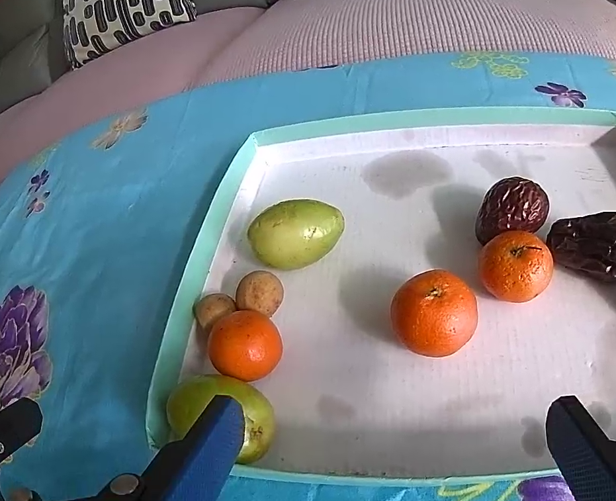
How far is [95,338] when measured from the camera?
25.0 centimetres

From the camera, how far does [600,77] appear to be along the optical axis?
0.303 m

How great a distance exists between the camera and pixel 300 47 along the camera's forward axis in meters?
0.496

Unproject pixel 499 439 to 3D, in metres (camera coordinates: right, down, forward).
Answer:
(0.079, 0.080, 0.144)

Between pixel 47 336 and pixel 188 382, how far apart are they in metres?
0.179

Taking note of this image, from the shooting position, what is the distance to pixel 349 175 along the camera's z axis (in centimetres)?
28.0

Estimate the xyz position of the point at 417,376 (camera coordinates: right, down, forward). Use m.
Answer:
(0.049, 0.057, 0.174)

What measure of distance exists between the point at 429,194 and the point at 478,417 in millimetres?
143

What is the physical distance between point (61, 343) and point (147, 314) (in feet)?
0.278

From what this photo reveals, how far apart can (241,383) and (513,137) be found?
24.1 cm

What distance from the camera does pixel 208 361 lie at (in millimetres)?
210

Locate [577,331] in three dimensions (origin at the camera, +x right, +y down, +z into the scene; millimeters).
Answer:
(128, 38, 161)

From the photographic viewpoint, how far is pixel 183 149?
0.377 m

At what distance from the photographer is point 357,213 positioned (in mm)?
252

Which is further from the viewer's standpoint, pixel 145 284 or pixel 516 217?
pixel 145 284

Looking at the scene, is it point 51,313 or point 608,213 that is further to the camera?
point 51,313

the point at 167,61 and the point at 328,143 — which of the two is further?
the point at 167,61

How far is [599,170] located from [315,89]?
10.65 inches

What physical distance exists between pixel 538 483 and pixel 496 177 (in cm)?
18.9

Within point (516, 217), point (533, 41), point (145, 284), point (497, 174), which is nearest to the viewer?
point (516, 217)

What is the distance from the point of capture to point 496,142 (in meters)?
0.263

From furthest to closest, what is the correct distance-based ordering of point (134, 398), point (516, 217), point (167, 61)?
1. point (167, 61)
2. point (134, 398)
3. point (516, 217)

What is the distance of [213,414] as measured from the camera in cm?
10.1
